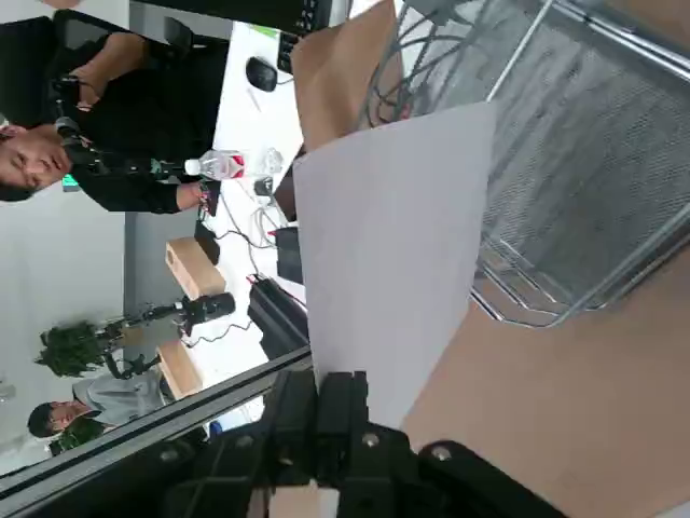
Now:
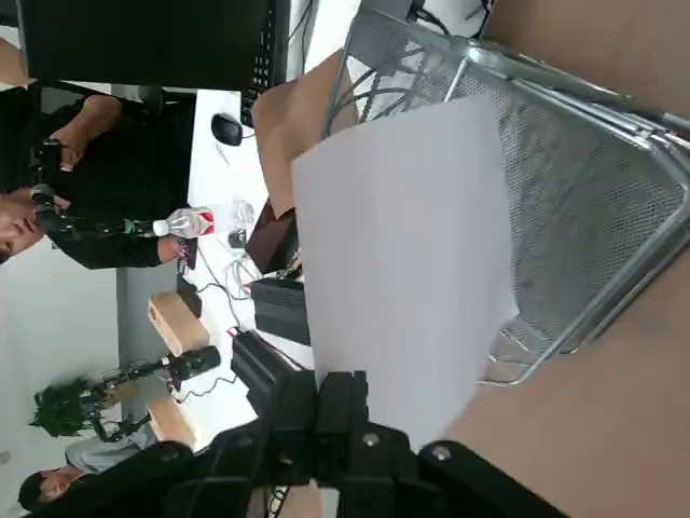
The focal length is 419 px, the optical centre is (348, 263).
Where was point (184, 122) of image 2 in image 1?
[211, 67]
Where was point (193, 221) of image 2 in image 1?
[224, 163]
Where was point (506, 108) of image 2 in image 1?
[574, 54]
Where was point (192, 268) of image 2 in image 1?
[213, 214]
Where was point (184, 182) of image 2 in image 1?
[209, 130]
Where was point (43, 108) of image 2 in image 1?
[68, 43]
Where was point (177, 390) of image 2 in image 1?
[188, 335]
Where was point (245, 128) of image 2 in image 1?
[281, 74]
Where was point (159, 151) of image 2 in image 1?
[183, 95]
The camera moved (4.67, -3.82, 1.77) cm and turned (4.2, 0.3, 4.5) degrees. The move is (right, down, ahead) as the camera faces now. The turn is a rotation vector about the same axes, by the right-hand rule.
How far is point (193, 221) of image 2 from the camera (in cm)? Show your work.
In image 1: (224, 163)
Lens distortion: small
Without the rotation = (224, 163) rotated by (-4.2, -0.3, -4.5) degrees = (217, 205)
Shift in x = 217 - 193 = 24 px
Pixels from centre = 217 - 348 = -131 px
Depth = (focal length * move right - pixels from centre * move ahead) / shift = (419 * 4.67 - (-131) * 1.77) / 24 = (1956.73 - (-231.87)) / 24 = 2188.6 / 24 = 91.2 cm
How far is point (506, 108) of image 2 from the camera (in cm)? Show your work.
In image 1: (574, 54)
Lens distortion: small
Without the rotation = (574, 54) rotated by (-4.2, -0.3, -4.5) degrees = (548, 75)
Shift in x = 548 - 506 = 42 px
Pixels from centre = 548 - 348 = 200 px
Depth = (focal length * move right - pixels from centre * move ahead) / shift = (419 * 4.67 - 200 * 1.77) / 42 = (1956.73 - 354) / 42 = 1602.73 / 42 = 38.2 cm
